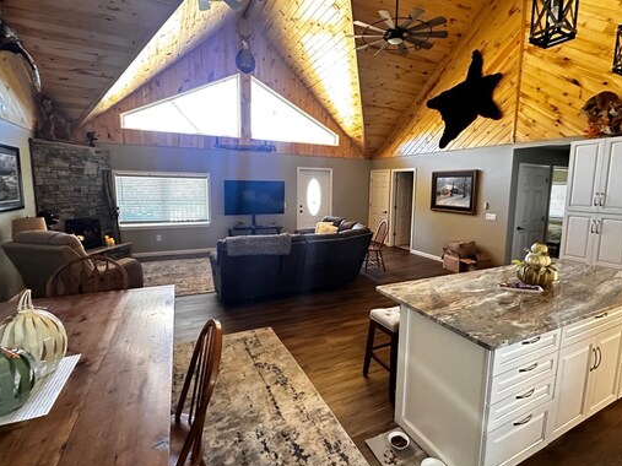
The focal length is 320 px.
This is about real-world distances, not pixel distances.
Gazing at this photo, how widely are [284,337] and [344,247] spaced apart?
1656mm

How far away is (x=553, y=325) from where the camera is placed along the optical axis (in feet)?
5.05

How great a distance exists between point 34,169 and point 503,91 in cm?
747

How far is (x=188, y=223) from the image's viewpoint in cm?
715

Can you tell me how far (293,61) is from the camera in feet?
23.1

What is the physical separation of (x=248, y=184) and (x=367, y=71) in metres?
3.58

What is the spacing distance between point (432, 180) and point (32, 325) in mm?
6783

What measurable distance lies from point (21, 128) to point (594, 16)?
7660 millimetres

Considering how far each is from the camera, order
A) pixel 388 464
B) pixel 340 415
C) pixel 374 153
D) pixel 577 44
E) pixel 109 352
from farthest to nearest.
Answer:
pixel 374 153
pixel 577 44
pixel 340 415
pixel 388 464
pixel 109 352

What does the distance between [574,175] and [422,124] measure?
3.39m

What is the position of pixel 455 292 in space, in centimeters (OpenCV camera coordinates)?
(96, 39, 203)

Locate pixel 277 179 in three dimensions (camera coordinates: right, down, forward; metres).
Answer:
(-0.77, -1.32, 7.76)

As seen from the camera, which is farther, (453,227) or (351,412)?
(453,227)

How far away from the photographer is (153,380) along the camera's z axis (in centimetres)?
125

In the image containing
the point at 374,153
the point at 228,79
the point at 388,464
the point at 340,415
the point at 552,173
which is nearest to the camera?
the point at 388,464

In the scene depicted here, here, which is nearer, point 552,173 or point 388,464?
point 388,464

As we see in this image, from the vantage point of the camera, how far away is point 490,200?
550 cm

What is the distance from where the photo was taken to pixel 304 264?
4.37 m

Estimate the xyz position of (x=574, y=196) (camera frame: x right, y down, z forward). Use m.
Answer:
(3.45, -0.48, 3.85)

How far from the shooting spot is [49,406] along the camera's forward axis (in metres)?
1.11

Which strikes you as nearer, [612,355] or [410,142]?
[612,355]

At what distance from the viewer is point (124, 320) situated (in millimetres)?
1776

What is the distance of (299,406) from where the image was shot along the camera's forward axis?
7.53ft
